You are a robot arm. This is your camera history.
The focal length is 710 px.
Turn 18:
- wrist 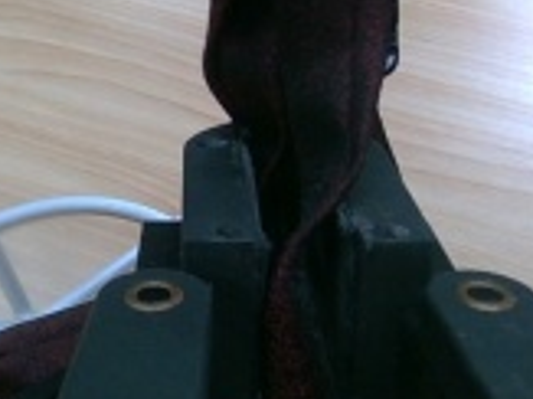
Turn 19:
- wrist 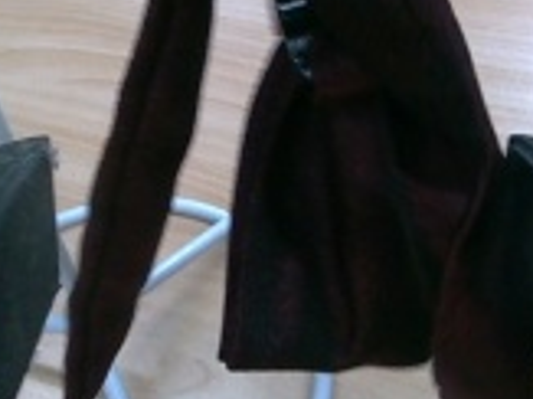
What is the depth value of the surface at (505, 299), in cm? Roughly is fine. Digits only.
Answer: 9
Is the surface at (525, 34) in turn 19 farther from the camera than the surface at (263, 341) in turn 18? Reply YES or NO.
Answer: YES
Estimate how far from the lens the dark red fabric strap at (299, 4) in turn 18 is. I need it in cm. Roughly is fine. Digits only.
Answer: 9
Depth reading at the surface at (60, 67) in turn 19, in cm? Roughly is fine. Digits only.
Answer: 33
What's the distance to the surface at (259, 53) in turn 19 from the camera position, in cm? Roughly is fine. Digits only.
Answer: 32
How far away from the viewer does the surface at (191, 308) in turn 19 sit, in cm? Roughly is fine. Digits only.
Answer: 24
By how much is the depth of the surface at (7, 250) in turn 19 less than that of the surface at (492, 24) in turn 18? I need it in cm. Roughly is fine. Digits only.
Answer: 25
